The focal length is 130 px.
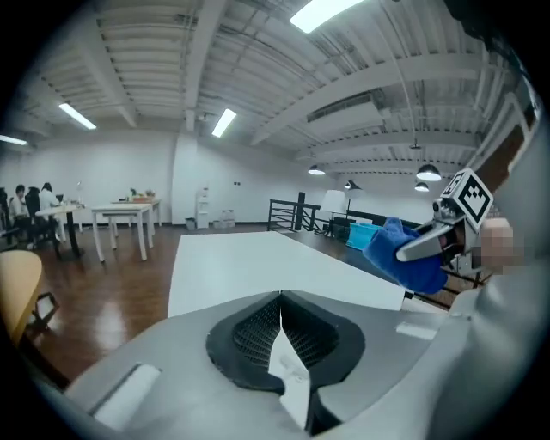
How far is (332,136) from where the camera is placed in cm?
308.5

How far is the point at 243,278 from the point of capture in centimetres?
34.7

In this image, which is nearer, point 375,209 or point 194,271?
point 194,271

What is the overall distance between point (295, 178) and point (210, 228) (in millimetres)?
3429

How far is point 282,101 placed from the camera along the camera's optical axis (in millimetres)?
2027

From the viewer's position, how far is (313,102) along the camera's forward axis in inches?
68.31

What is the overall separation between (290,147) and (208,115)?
2918mm

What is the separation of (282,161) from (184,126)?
3214 mm

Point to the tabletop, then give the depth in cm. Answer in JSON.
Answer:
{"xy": [233, 266], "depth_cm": 40.0}

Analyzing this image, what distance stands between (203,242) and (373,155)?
16.736 ft

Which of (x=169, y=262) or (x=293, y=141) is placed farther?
(x=293, y=141)

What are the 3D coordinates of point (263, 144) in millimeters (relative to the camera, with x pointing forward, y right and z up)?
(3909, -480, 2528)

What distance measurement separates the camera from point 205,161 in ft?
10.315

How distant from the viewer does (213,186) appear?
3400mm

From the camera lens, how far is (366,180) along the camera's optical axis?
4.437 metres

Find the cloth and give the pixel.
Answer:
[416, 273]

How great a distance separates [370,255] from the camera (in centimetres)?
20.5

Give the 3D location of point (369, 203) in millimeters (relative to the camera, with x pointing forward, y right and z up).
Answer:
(4356, 3529, 692)
